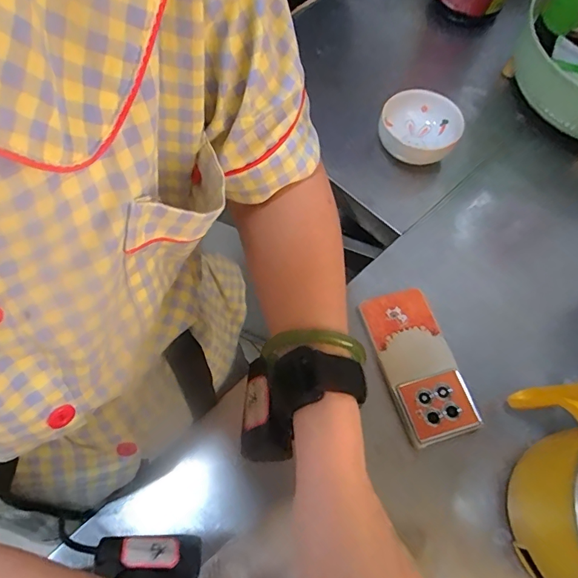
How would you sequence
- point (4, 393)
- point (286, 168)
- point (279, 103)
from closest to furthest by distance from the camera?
point (4, 393)
point (279, 103)
point (286, 168)

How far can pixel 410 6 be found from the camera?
0.779 metres

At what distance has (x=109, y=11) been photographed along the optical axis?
0.545 ft

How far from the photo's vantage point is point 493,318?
0.614 m

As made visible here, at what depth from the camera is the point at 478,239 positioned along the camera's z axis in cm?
65.2

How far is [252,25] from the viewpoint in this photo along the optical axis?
0.724ft

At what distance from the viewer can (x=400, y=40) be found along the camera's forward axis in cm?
79.9

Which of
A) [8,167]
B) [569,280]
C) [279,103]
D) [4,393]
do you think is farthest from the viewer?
[569,280]

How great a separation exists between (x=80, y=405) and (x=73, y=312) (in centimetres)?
7.0

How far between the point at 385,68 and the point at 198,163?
691 mm

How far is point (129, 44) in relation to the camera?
17.7cm

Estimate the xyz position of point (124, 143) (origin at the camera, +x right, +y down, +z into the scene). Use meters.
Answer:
(-0.074, -0.065, 0.195)

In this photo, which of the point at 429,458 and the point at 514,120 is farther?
the point at 514,120

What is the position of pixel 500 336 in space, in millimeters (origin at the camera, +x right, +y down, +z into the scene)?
(281, 65, 605)

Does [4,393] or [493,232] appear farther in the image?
[493,232]

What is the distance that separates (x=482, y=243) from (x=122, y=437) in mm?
548

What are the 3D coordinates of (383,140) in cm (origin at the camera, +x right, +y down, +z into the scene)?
(11.8, -18.8, 57.7)

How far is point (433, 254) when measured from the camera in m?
0.657

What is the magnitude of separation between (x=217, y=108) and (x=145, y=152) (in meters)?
0.054

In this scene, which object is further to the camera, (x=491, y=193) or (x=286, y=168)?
(x=491, y=193)

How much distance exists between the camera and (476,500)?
0.436 meters

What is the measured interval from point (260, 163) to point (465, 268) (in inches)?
18.26

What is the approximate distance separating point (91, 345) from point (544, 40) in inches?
24.22
